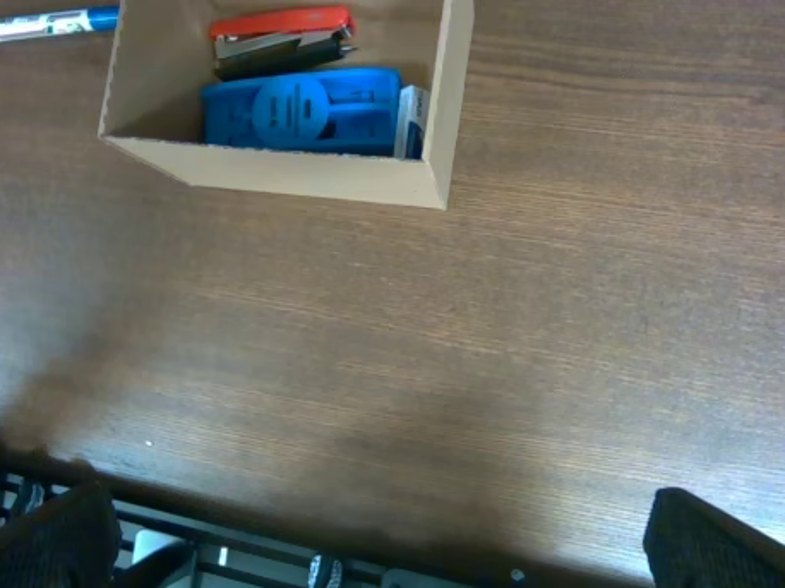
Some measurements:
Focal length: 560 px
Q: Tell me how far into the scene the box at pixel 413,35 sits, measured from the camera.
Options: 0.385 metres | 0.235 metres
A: 0.385 metres
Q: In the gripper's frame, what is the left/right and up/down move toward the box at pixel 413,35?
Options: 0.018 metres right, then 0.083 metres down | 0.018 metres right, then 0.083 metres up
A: 0.018 metres right, then 0.083 metres up
